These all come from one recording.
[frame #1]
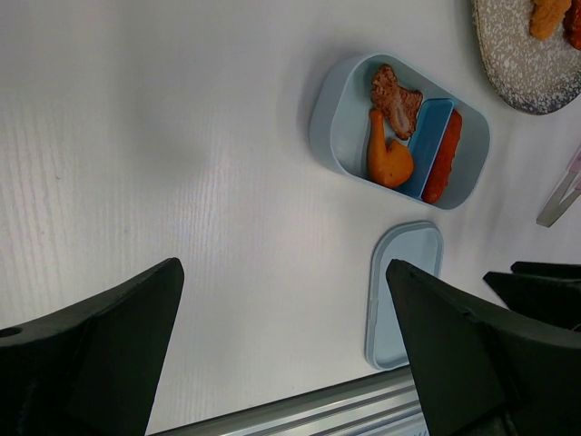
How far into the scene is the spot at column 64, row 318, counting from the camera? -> 0.082m.
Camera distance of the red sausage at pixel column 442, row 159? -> 0.344m.
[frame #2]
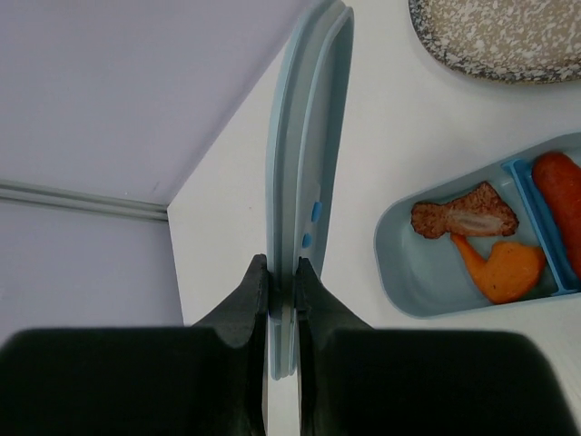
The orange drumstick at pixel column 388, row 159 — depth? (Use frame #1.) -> 0.322m.
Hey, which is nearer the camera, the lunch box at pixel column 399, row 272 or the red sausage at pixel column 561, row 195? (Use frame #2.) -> The red sausage.
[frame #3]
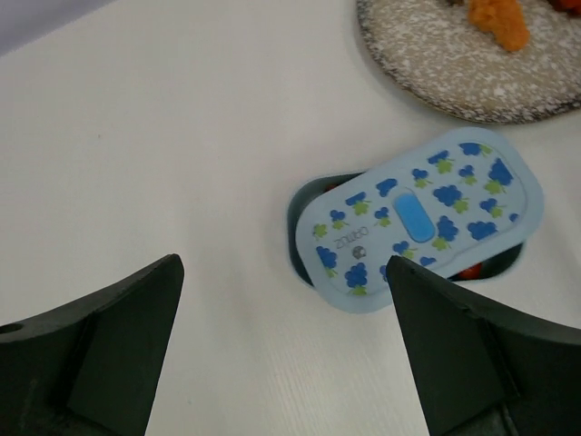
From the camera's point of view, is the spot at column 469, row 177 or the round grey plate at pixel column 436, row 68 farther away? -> The round grey plate at pixel column 436, row 68.
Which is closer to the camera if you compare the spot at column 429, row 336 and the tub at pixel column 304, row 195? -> The spot at column 429, row 336.
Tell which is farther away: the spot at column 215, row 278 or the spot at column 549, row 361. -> The spot at column 215, row 278.
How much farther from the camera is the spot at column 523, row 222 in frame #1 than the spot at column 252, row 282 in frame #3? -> 0.143m.
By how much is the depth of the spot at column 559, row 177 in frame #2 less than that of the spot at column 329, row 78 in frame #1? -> 0.058m.
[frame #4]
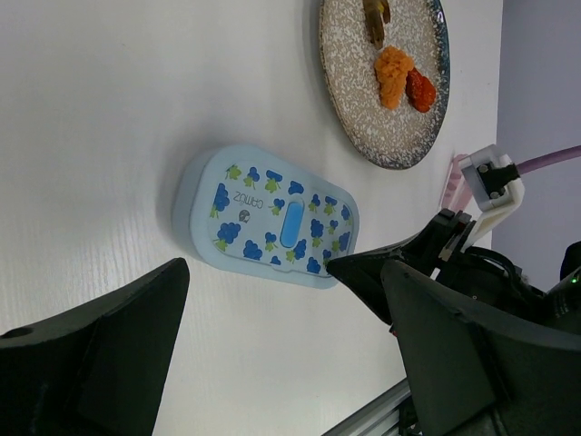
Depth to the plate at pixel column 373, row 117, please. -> 0.437m.
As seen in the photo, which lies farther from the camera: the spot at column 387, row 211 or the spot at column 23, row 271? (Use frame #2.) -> The spot at column 23, row 271.
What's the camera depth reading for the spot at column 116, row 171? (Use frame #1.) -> 0.251m.
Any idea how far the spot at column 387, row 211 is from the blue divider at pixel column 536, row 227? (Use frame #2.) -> 0.112m.
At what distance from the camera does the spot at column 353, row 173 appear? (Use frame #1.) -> 0.332m.
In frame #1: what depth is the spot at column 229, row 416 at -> 0.359m.
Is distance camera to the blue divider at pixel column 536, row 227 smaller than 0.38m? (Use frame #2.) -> Yes.
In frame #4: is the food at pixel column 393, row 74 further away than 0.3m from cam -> Yes.
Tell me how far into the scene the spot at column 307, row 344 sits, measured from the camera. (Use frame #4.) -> 0.409m.
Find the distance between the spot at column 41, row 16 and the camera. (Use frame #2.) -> 0.419m.
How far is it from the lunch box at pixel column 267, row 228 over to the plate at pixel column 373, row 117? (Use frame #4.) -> 0.230m.
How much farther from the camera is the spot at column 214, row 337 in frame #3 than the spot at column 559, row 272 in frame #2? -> 0.119m.
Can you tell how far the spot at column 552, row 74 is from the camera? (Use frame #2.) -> 0.252m.
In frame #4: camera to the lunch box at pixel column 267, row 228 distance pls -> 0.296m.
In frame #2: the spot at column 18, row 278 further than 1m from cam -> No.
